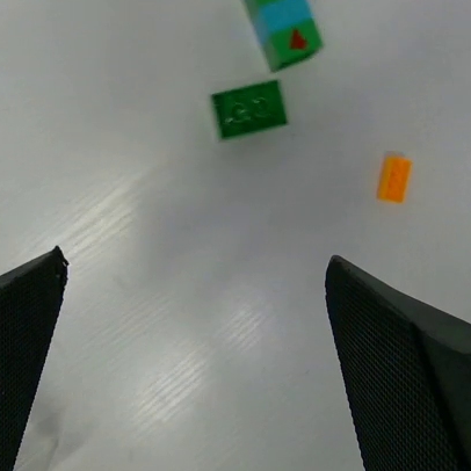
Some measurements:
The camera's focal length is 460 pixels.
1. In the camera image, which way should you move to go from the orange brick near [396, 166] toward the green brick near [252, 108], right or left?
left
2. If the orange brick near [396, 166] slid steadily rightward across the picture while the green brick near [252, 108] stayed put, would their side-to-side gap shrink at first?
no
